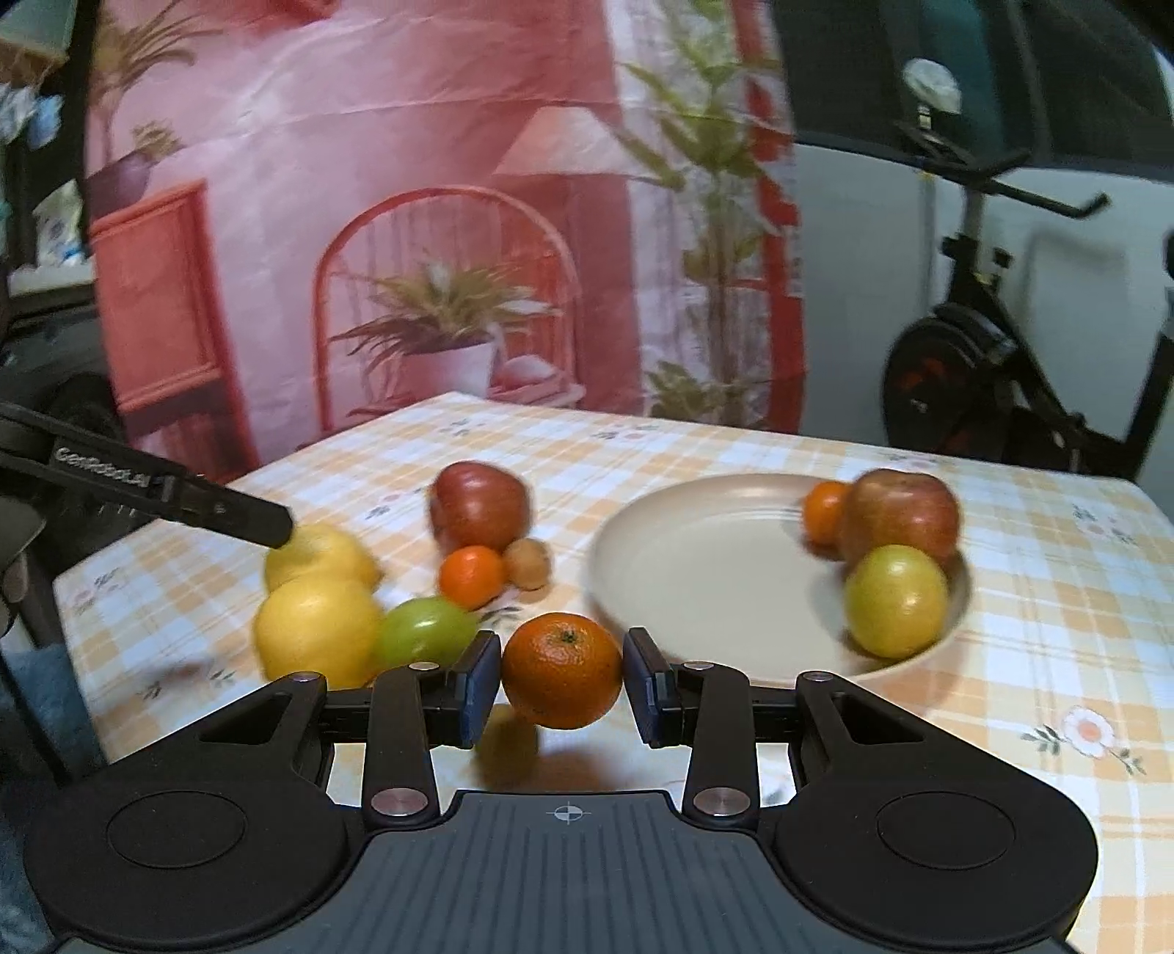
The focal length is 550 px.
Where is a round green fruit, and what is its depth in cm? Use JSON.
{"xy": [425, 630], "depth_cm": 20.1}
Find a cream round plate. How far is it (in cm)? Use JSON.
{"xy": [704, 579], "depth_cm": 27.5}
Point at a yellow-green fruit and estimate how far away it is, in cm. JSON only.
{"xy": [894, 601], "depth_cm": 18.2}
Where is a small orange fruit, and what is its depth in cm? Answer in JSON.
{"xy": [823, 514], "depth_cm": 27.7}
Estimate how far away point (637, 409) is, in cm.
94.0
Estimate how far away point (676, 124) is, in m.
0.75
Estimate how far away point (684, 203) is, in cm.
81.4
